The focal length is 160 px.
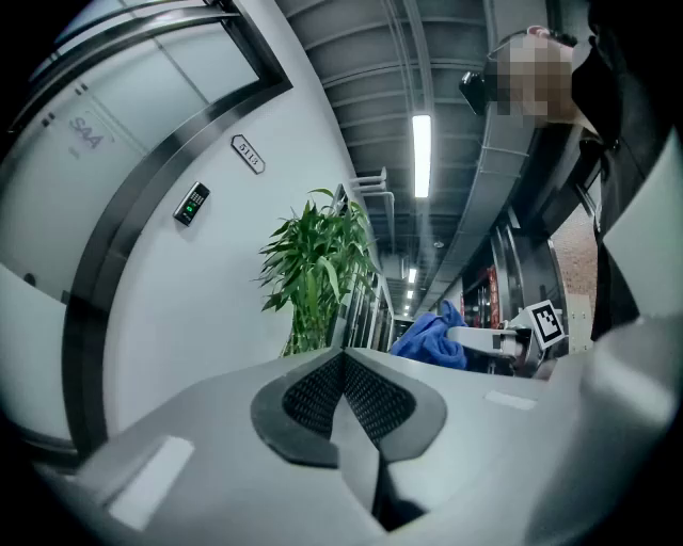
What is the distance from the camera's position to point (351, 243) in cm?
72.7

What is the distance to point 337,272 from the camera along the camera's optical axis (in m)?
0.691

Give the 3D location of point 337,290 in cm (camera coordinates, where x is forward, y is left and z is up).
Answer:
(55.7, 1.3, -6.8)

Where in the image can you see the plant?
(316, 267)

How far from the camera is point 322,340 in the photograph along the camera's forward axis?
0.743 meters

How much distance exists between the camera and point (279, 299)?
0.873m

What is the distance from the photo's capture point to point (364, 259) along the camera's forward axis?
767mm

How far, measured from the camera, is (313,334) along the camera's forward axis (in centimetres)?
72.2

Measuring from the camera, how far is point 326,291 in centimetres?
73.5

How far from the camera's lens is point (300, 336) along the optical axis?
28.35 inches
